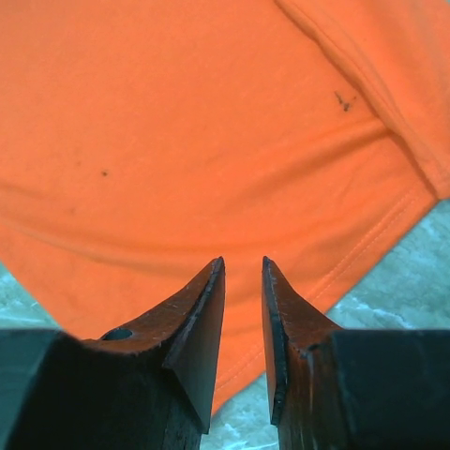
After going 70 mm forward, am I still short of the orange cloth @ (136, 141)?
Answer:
yes
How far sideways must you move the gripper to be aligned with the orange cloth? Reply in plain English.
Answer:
82 mm left, approximately.
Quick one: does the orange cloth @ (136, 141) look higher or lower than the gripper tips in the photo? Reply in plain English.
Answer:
The orange cloth @ (136, 141) is higher in the photo.
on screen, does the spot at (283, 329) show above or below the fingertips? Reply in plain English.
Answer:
In the image, the spot at (283, 329) is below the fingertips.
